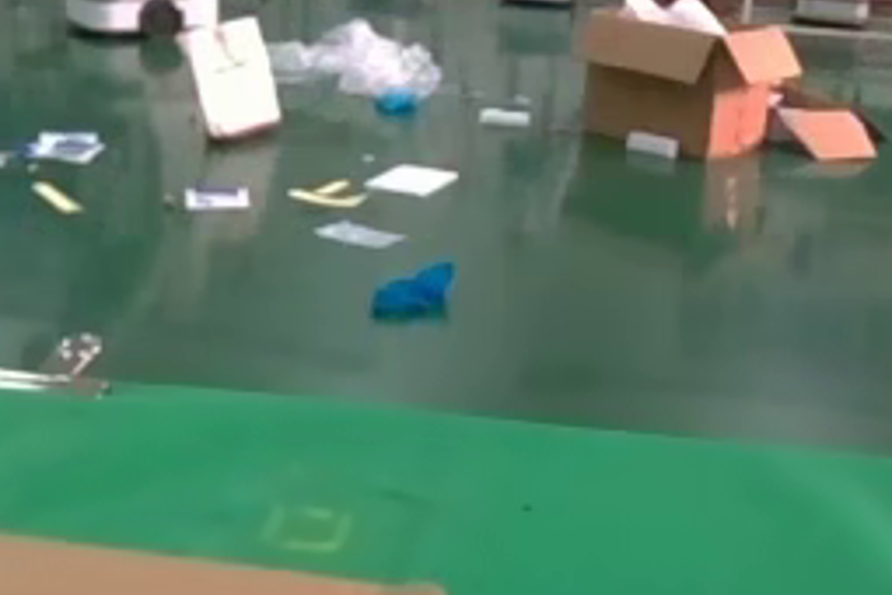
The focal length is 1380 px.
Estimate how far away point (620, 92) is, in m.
4.435
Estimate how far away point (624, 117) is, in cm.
447.2
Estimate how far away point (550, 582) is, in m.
0.645
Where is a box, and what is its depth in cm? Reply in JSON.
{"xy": [690, 89], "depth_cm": 429.3}
